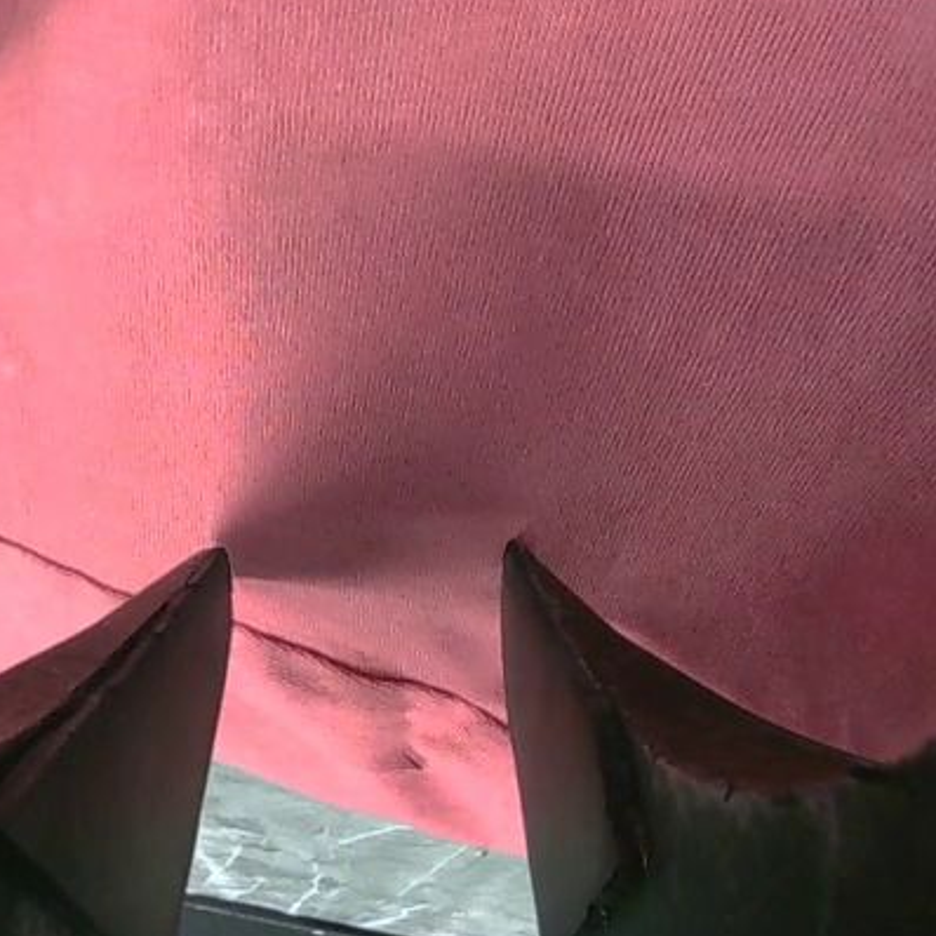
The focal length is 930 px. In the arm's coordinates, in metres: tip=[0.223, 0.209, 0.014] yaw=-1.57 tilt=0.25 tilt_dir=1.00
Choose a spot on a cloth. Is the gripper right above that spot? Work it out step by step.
Cloth: at (81, 241)
Going straight down, the gripper lands at: (362, 573)
Offset right in the image ~ -0.036 m
Offset up in the image ~ 0.055 m
Image right, in the arm's axes = (cos(yaw), sin(yaw)) = (cos(-1.57), sin(-1.57)) = (0.001, -1.000)
Image up, in the arm's axes = (-sin(yaw), cos(yaw)) = (1.000, 0.001)
Move = offset right * image right + offset up * image up = -0.036 * (0.001, -1.000) + 0.055 * (1.000, 0.001) = (0.055, 0.036) m
Target = tip + move = (0.223, 0.209) + (0.055, 0.036) = (0.278, 0.245) m
Length of the move = sqrt(0.055**2 + 0.036**2) = 0.066 m
Lined up (within 0.02 m)? 0.066 >= 0.02, so no
